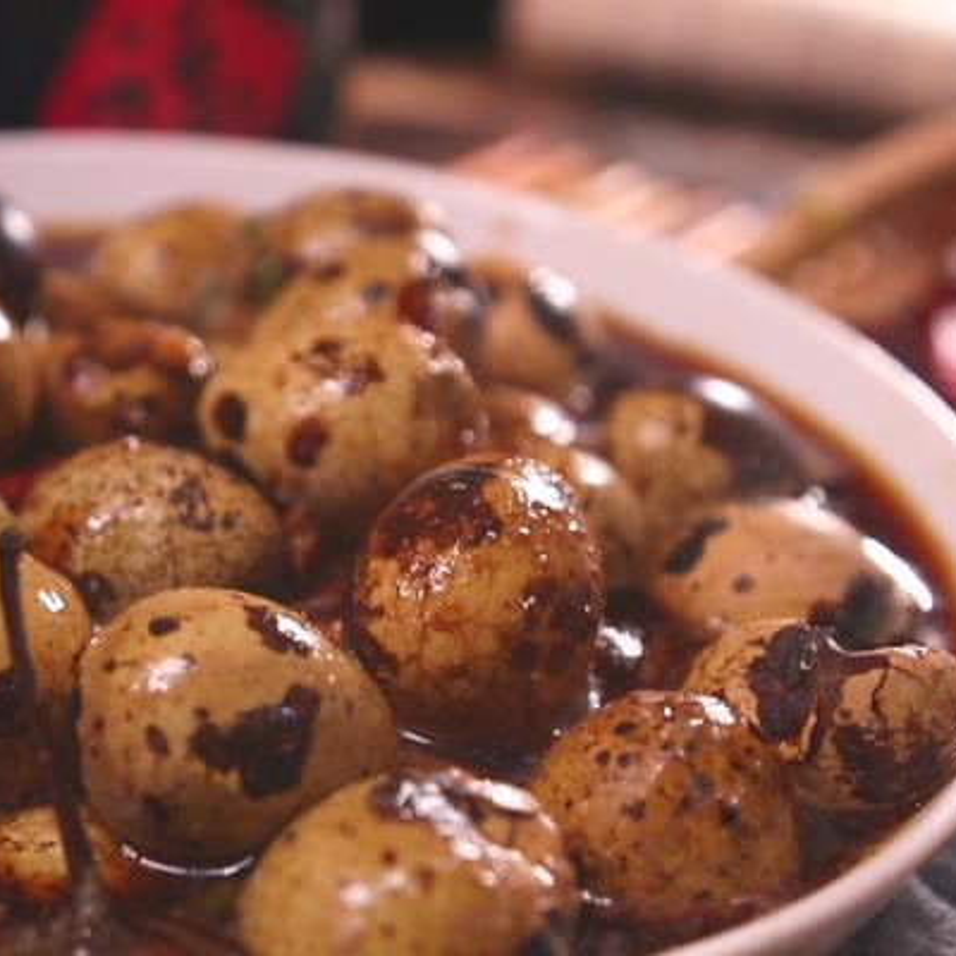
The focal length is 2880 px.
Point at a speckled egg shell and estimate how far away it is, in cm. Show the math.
Location: (218, 722)
Edges: (80, 739), (383, 706)
Size in the image = √((383 − 80)² + (739 − 706)²) = 305 px
True size ≈ 2.9 cm
Distance from the camera = focal length × true size ÷ size in the image = 2880 × 2.9 ÷ 305 = 27.4 cm
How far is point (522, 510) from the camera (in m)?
0.293
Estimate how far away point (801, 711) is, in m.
0.291
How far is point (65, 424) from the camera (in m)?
0.338
